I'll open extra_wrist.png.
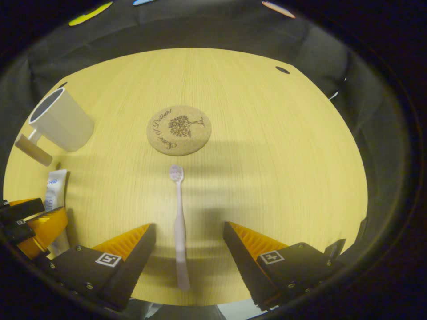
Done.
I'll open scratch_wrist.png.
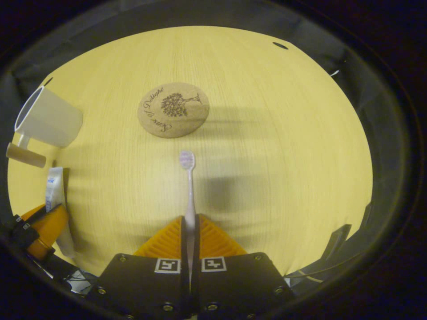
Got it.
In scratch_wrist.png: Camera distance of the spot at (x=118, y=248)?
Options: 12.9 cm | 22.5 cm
12.9 cm
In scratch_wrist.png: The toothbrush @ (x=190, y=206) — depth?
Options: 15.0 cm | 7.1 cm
15.0 cm
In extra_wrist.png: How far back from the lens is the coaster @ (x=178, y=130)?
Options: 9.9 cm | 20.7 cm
20.7 cm
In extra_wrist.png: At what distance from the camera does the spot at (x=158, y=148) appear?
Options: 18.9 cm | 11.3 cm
18.9 cm
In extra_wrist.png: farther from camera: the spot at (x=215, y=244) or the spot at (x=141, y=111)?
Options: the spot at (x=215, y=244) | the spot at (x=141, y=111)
the spot at (x=141, y=111)
